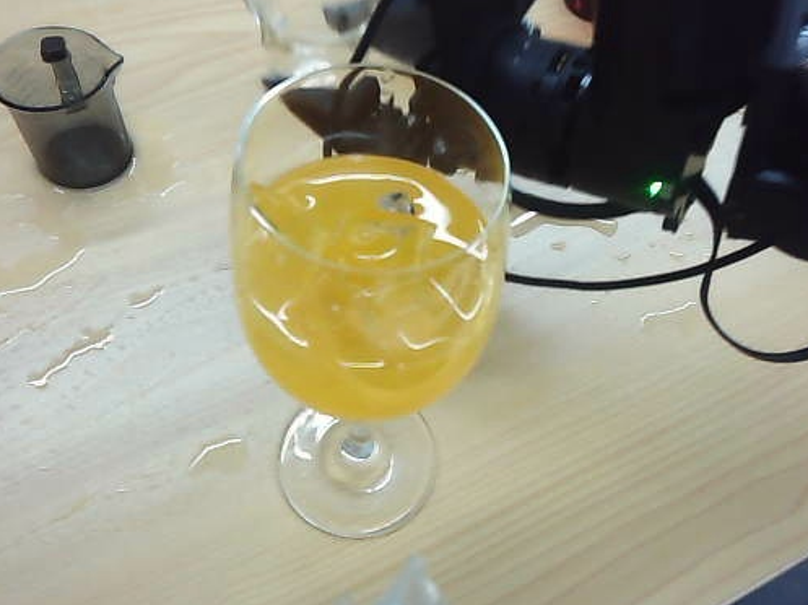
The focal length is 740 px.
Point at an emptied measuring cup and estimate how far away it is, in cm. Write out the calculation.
Location: (54, 73)
Edges: (23, 135), (121, 64)
Apparent size = sqrt((121 - 23)^2 + (135 - 64)^2) = 121 px
True size: about 6.1 cm
Distance = focal length * true size / apparent size = 740 * 6.1 / 121 = 37.3 cm
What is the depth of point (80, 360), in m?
0.36
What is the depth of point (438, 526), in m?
0.33
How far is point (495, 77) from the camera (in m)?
0.28
